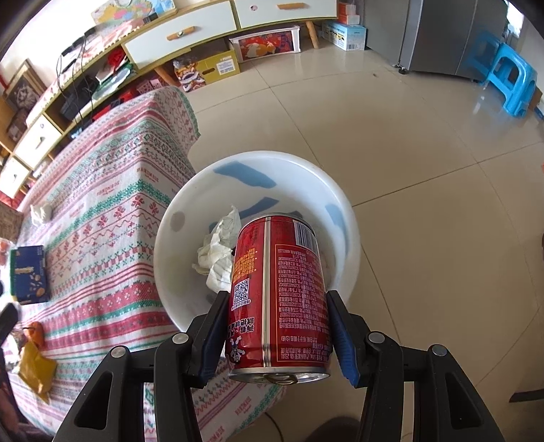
Input: Which one is more distant from the lens: pixel <434, 170> or pixel <259, 291>? Tell me briefly.
Output: Pixel <434, 170> is the more distant one.
Input: Estimate the camera's range to pixel <148, 175>. Tell me briefly.
Output: The depth is 23.7 centimetres.
Input: Camera-wise, pixel <427, 210> or pixel <379, 149>, which is closer? Tell me briefly.
Output: Pixel <427, 210>, it seems.
